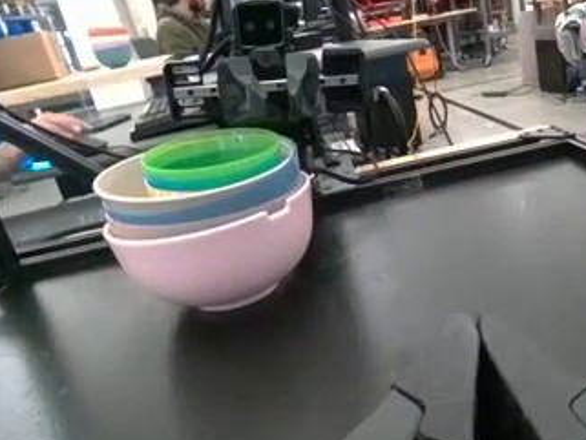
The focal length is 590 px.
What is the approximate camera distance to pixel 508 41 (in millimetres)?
5148

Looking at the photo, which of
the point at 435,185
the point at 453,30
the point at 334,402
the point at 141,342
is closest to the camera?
the point at 334,402

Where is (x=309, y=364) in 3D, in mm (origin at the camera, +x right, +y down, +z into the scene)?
(14, 113, 464)

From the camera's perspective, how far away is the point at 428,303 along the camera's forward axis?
0.508m

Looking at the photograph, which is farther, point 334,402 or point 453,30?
point 453,30

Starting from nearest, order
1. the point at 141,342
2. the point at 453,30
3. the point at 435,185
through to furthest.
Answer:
the point at 141,342 → the point at 435,185 → the point at 453,30

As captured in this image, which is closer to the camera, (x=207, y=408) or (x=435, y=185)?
(x=207, y=408)

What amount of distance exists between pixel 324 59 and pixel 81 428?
386 millimetres

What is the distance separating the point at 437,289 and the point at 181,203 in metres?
0.233

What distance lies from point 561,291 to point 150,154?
390mm

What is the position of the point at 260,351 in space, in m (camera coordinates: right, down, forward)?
(-0.025, 0.109, 0.502)

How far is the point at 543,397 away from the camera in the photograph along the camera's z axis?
67mm

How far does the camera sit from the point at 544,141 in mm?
810

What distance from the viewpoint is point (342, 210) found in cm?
78.7

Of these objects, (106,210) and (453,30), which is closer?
(106,210)

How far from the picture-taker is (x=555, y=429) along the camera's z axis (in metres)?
0.059

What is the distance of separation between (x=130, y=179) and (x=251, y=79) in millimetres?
143

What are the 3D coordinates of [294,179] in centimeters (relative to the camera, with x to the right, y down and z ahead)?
(0.4, -3.6, 54.1)

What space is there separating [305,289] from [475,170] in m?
0.349

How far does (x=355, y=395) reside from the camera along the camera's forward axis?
41.3 centimetres

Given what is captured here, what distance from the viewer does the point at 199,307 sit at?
0.561 metres

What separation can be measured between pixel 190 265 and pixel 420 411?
1.483 ft

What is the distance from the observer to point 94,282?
0.744 m
